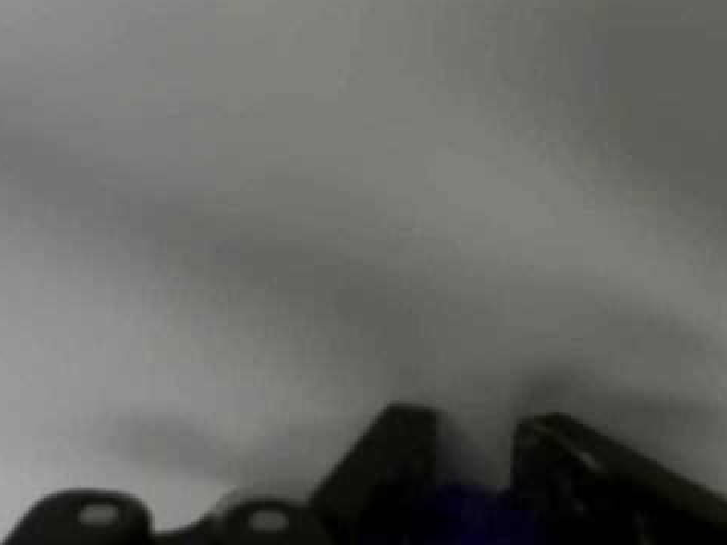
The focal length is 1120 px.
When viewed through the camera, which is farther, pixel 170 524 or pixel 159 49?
pixel 170 524

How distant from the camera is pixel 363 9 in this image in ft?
0.45

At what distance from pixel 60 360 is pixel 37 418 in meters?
0.01

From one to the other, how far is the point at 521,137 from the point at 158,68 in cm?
4.7

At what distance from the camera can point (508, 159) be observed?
0.15 m

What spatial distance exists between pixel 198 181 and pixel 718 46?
2.61 inches

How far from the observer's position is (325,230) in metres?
0.15

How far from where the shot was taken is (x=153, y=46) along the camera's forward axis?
0.14 metres

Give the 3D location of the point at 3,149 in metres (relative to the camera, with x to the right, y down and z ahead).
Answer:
(-0.048, -0.016, 0.146)

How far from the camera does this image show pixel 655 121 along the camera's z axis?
144 millimetres

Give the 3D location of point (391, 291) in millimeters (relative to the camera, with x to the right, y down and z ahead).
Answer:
(4, 3, 155)

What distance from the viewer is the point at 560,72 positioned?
14.2 cm

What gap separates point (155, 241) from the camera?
0.500 feet

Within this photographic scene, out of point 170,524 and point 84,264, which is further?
point 170,524

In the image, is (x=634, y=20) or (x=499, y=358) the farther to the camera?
(x=499, y=358)

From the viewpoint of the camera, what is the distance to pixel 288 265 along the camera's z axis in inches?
6.06

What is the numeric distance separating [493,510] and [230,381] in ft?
0.14

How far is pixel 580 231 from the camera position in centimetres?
15.1

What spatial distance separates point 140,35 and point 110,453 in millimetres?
65

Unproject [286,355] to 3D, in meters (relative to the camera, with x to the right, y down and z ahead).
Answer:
(-0.011, 0.012, 0.160)

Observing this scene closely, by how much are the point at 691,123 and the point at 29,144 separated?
0.277 ft
